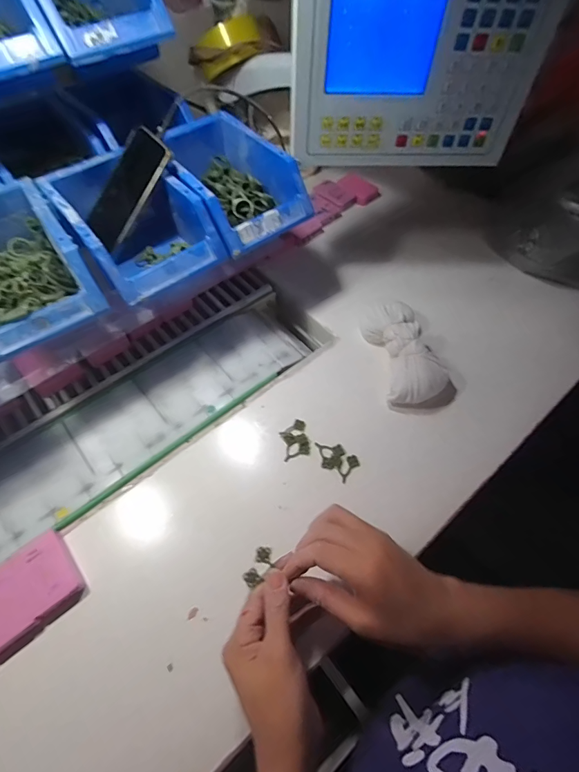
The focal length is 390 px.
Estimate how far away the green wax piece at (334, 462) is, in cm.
45.1
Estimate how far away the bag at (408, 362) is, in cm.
51.2
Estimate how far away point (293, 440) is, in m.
0.459
